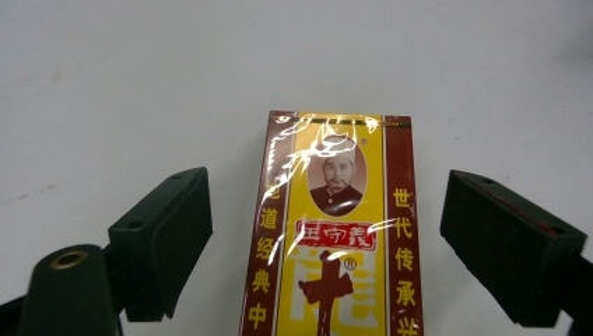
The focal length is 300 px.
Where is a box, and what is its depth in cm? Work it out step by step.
Position in the image: (332, 283)
Opposite edges: (253, 223), (417, 223)
Apparent size = 417 - 253 = 164 px
Physical size: about 5.9 cm
Distance = focal length * physical size / apparent size = 300 * 5.9 / 164 = 10.8 cm
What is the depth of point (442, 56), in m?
0.163
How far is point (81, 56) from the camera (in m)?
0.178
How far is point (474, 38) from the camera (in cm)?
16.6
